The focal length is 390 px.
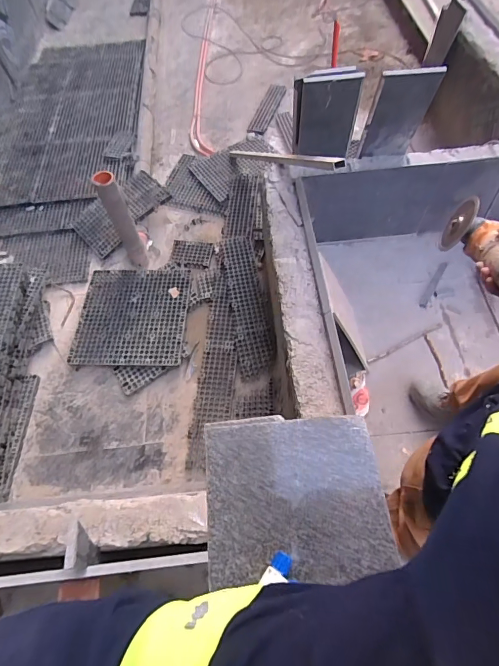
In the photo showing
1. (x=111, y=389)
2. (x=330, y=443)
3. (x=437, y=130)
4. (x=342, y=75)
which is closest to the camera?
(x=330, y=443)

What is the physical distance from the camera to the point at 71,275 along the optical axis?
75.35 inches

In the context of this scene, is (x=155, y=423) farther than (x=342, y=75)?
Yes

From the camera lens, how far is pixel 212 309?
5.814ft

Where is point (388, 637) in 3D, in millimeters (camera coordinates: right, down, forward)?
(57, 123, 169)

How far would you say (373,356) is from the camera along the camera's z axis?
144.3 cm

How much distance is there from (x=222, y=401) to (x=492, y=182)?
4.279 ft

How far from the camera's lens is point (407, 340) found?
1.47 m

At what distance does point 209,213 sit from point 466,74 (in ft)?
4.37

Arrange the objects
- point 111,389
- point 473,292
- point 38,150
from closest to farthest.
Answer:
point 473,292
point 111,389
point 38,150

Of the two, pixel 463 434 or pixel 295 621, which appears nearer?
pixel 295 621

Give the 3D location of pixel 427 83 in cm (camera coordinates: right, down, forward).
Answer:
(54.4, -76.3, 114.0)

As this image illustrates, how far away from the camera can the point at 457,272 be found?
1.55 m

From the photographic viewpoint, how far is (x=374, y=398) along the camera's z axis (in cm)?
136.5

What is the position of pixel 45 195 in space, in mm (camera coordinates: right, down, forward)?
(-1129, -766, 2108)

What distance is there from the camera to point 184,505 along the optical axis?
96.2cm

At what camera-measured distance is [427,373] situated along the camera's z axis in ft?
4.61

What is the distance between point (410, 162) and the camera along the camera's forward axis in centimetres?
139.7

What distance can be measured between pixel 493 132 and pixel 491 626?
198.1 cm

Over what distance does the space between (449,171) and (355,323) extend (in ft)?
2.06

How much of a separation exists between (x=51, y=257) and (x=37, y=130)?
93.4 centimetres

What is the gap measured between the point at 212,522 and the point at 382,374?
112.8cm

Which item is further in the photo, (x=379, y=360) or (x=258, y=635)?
(x=379, y=360)
